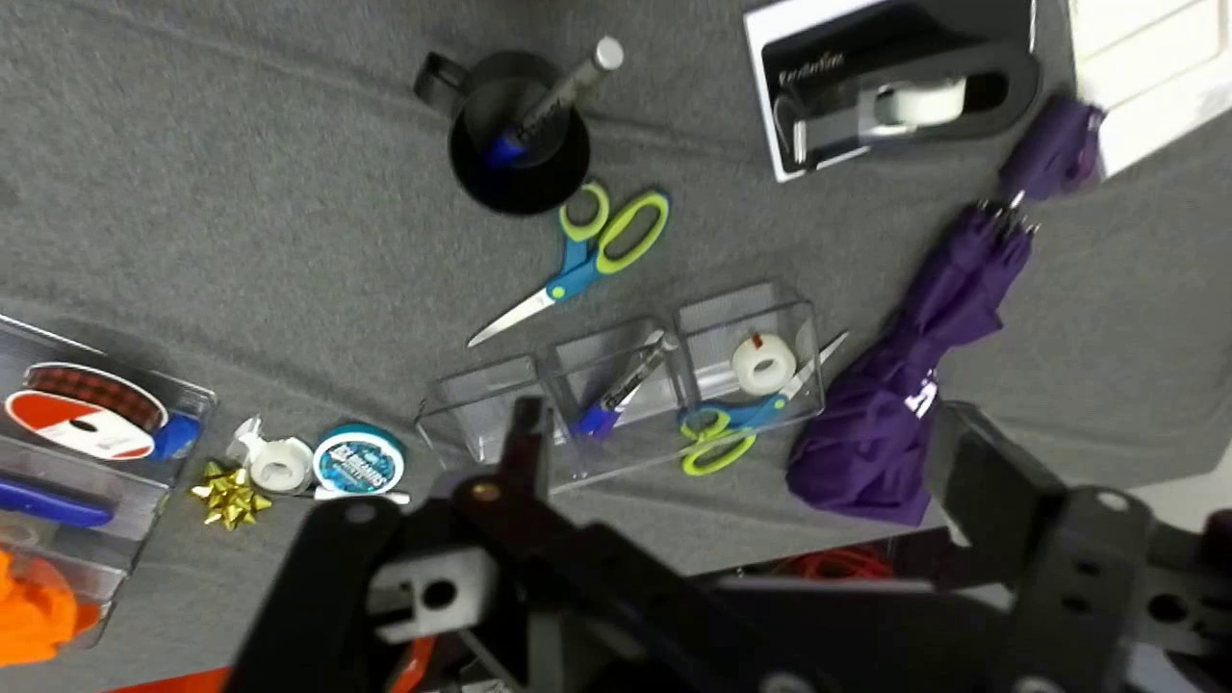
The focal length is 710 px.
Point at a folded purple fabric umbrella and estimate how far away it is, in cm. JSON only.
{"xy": [871, 423], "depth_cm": 64.9}
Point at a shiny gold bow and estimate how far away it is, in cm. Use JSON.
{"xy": [229, 495], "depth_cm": 63.4}
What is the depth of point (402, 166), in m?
0.510
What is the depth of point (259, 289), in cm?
54.9
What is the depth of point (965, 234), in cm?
58.9
